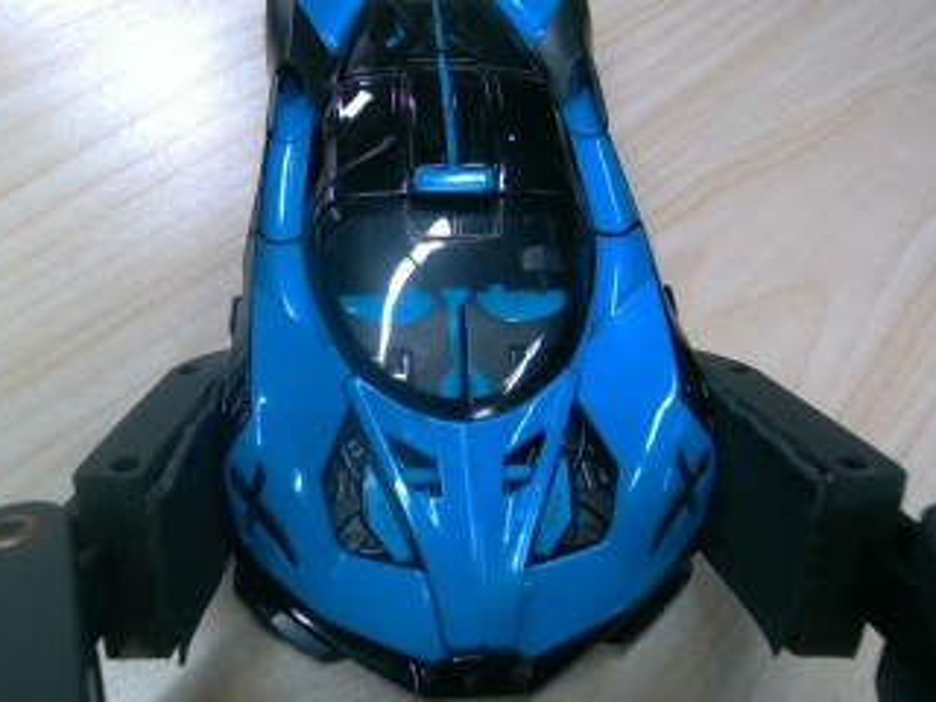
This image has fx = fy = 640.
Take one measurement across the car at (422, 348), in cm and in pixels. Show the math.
Real size ≈ 5.9 cm
Edge pixels: (232, 348), (688, 348)
Size in the image = 688 - 232 = 456 px
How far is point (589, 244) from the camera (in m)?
0.09
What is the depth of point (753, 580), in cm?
7.4
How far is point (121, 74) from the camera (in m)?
0.16
